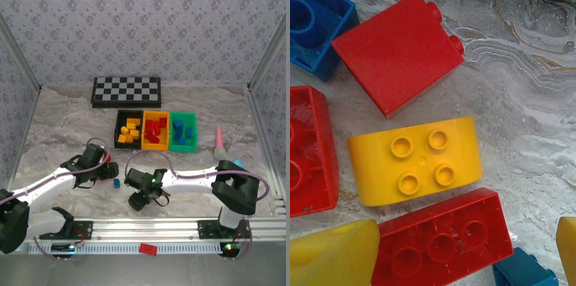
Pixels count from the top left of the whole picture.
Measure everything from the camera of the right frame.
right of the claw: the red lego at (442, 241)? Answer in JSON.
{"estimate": false}
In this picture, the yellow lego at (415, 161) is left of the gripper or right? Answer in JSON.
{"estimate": "left"}
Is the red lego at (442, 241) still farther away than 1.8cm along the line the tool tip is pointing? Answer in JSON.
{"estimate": false}
